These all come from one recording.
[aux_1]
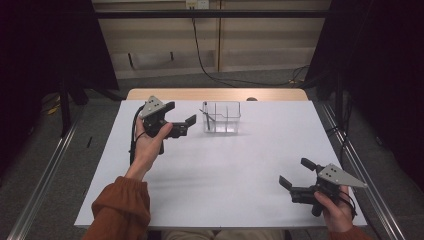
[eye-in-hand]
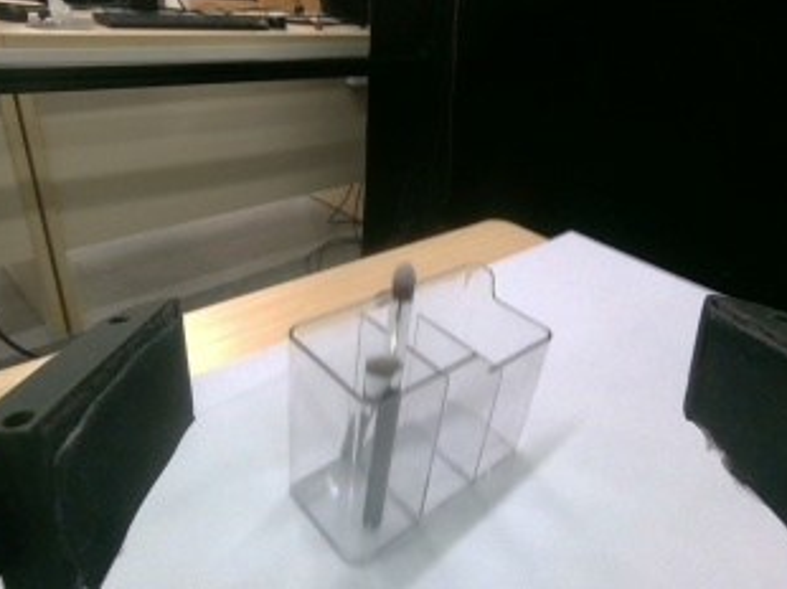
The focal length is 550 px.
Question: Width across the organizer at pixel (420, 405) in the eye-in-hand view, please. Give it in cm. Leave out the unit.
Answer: 14.6

